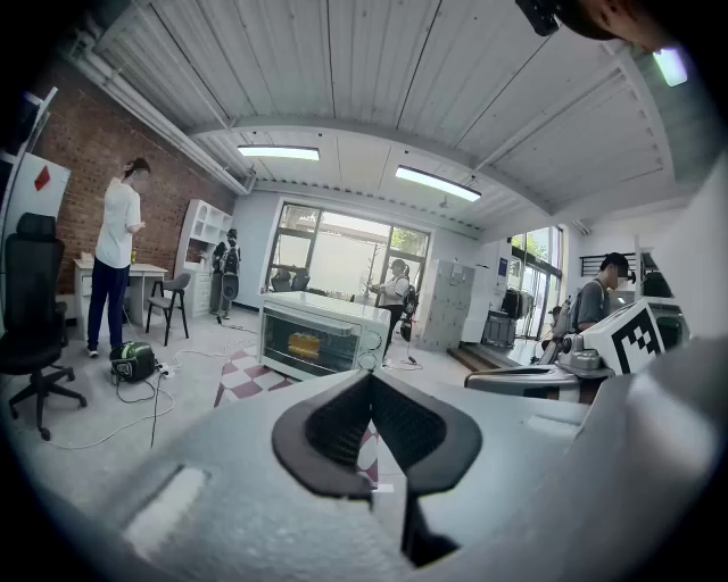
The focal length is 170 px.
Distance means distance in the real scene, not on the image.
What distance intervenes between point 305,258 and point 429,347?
3206mm

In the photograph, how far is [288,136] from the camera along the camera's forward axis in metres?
1.814

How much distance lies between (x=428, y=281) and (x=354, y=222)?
80.64 inches

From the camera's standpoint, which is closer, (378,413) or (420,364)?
(378,413)

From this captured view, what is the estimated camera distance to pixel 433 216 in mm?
3480

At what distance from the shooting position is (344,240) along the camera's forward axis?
3646 mm

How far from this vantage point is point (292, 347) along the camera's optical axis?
0.538 meters

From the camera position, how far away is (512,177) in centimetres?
167.4

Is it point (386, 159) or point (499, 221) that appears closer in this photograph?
point (386, 159)

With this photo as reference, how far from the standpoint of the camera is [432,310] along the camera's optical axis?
3203 millimetres

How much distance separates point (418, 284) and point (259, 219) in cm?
373.8

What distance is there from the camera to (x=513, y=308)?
3.393 m

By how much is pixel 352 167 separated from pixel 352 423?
10.229ft

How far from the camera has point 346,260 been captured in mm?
3640

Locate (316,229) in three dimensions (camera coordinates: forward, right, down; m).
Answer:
(3.593, -1.090, -1.251)

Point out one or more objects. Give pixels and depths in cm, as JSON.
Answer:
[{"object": "toaster oven", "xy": [309, 338], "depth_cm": 53.8}]

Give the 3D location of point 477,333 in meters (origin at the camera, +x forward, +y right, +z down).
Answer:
(3.249, 2.377, 1.031)

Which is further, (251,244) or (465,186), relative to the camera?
(251,244)
